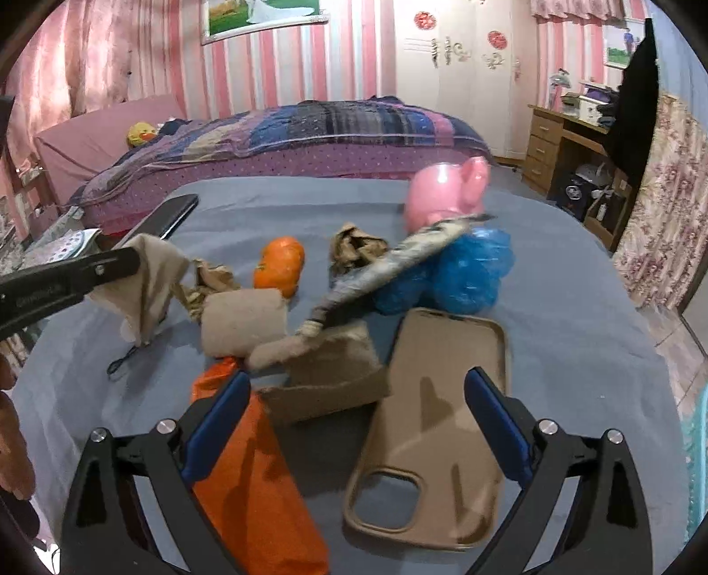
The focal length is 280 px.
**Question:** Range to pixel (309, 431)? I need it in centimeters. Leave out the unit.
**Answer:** 13.5

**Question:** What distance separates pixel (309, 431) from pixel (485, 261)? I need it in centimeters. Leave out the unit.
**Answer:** 14.3

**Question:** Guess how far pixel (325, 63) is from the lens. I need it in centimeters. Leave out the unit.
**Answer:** 213.5

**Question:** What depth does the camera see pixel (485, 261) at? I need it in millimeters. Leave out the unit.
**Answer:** 156

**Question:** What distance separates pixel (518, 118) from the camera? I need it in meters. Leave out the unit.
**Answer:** 2.076

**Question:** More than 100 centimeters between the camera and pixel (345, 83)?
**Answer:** Yes.

